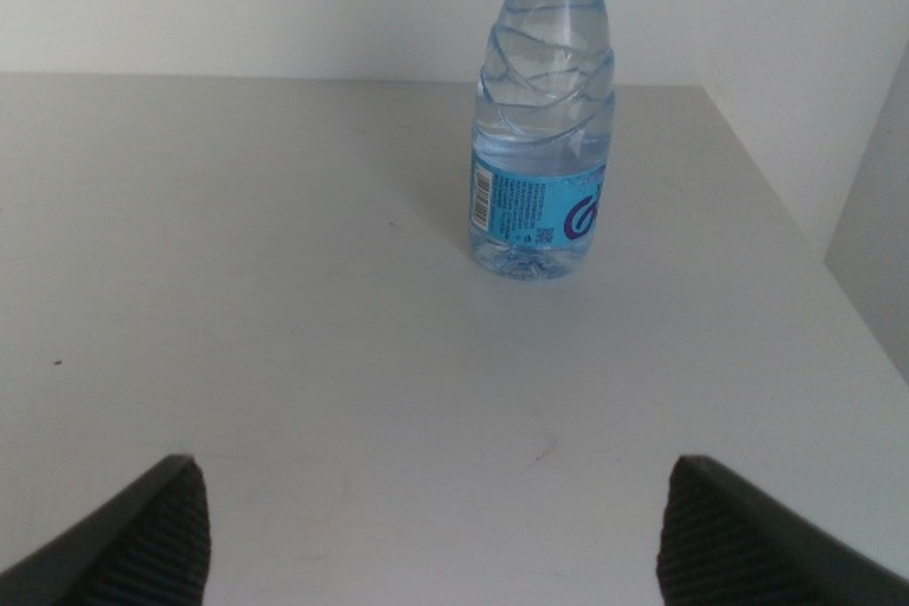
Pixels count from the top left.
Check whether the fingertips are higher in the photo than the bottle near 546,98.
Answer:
No.
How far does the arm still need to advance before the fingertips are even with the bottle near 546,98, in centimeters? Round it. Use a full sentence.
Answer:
The along-axis distance from the fingertips to the bottle near 546,98 works out to 24 centimeters.
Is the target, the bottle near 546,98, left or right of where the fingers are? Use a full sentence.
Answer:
Horizontally, the bottle near 546,98 is offset from the gripper to the right.
